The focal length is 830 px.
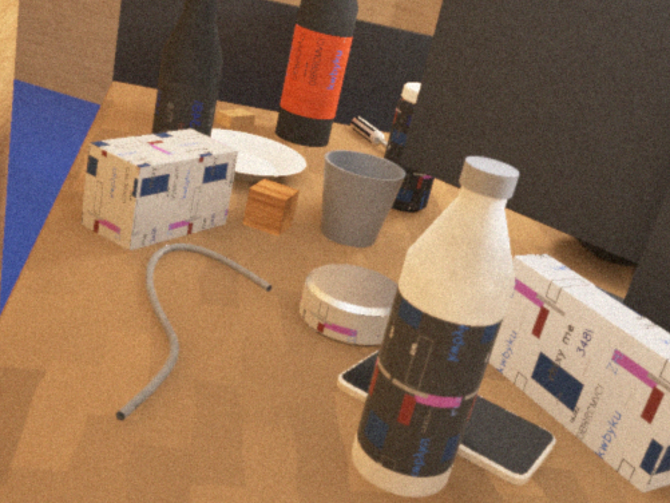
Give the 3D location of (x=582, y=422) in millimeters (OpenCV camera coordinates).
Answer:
(180, 124, 599)

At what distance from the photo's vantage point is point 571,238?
102.5 cm

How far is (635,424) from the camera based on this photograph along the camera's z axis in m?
0.56

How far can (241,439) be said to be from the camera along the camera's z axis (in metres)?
0.52

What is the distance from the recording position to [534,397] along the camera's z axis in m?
0.64

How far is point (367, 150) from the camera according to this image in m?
1.18

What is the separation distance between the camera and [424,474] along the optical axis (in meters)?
0.50

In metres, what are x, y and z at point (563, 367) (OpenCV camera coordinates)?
(0.170, 0.086, 0.612)

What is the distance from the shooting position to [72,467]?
1.515 feet

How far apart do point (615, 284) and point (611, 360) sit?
0.36 metres

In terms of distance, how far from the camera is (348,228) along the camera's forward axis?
0.83 metres

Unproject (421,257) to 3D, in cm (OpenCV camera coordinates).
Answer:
(4.8, 0.3, 45.9)

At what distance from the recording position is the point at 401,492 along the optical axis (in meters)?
0.50

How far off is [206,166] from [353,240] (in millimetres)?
169
